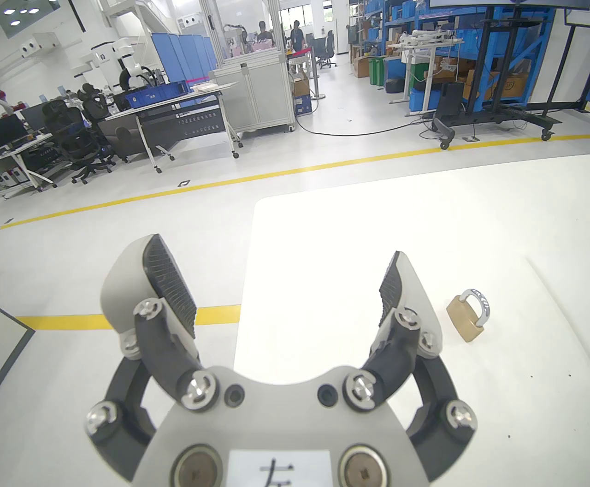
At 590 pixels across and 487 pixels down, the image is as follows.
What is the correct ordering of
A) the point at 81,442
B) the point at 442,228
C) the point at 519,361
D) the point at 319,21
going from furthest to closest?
the point at 319,21 > the point at 81,442 > the point at 442,228 > the point at 519,361

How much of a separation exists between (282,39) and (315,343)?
328.4 cm

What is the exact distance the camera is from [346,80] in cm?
477.4

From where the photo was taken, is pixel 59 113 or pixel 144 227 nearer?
pixel 144 227

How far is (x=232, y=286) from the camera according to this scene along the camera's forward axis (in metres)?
1.27

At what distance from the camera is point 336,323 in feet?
0.94

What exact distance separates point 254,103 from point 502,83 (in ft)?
8.53

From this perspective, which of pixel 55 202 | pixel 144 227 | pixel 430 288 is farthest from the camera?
pixel 55 202

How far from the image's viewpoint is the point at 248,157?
8.420ft

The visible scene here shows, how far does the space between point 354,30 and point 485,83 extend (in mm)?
5660

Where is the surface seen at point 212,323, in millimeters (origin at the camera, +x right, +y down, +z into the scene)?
(-377, 405, 1105)

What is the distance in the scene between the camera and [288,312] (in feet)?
1.02

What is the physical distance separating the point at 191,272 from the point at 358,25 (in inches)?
303.35

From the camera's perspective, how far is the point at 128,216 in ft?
6.86

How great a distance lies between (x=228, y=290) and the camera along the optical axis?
1251 millimetres

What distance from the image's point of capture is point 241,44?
2.48 meters

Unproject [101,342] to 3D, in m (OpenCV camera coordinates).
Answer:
(-1.016, 0.540, 1.147)

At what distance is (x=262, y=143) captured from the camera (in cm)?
280.6

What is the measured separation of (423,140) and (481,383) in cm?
249.1

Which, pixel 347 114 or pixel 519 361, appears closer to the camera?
pixel 519 361

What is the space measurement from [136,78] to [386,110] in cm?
353.1

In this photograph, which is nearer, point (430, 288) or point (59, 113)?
point (430, 288)

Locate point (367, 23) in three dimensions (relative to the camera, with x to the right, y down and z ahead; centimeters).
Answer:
(199.8, -548.3, 510.6)
